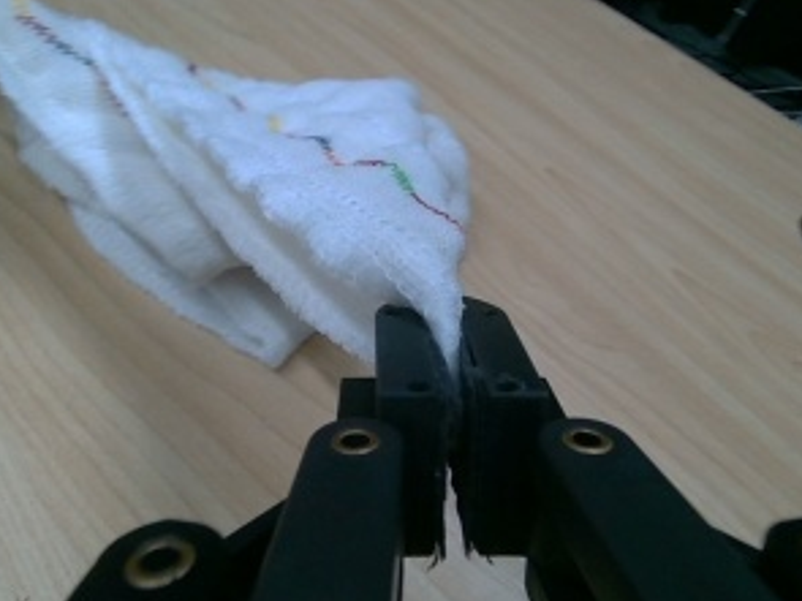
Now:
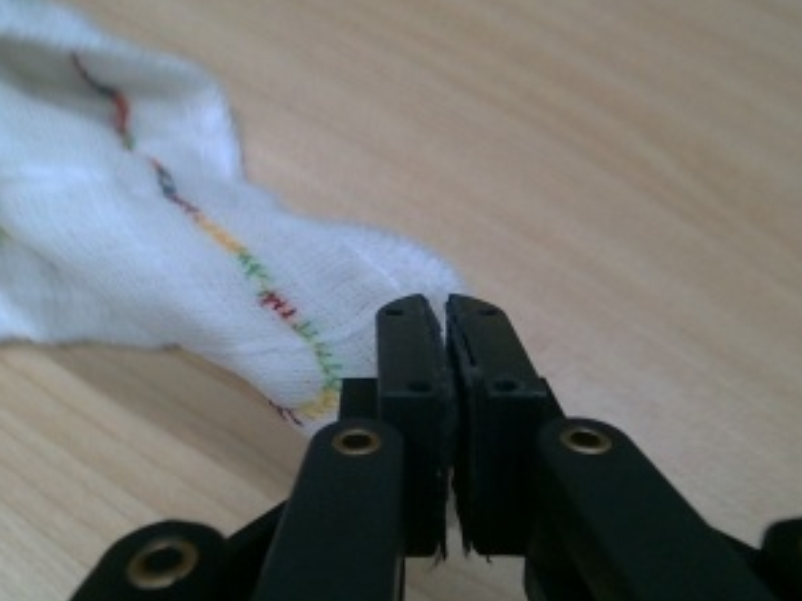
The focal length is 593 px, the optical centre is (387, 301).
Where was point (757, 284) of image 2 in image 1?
out of view
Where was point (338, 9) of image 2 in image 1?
[636, 408]
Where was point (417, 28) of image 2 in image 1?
[708, 445]
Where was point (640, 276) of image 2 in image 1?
out of view
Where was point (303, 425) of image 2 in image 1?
out of view
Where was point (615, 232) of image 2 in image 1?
out of view
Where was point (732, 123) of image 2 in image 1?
out of view
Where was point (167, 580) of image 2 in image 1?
on the gripper
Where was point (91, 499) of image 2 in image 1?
out of view
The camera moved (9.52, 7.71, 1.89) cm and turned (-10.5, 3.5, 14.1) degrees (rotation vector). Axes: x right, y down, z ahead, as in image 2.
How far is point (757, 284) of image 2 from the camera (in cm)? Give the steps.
Same point in image 1: out of view, so can't triangulate
Depth by eye ~ 16.3 cm
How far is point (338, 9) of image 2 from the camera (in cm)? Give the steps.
Same point in image 1: (636, 408)
Lens distortion: small
With the camera's turn undone = (636, 408) rotated by (10.5, -3.5, -14.1) degrees = (598, 241)
Disparity in x = 598 - 338 = 260 px
Pixels from centre = 598 - 387 = 211 px
Depth = (focal length * move right - pixels from centre * move ahead) / disparity = (593 * 9.52 - 211 * 1.89) / 260 = (5645.36 - 398.79) / 260 = 5246.57 / 260 = 20.2 cm
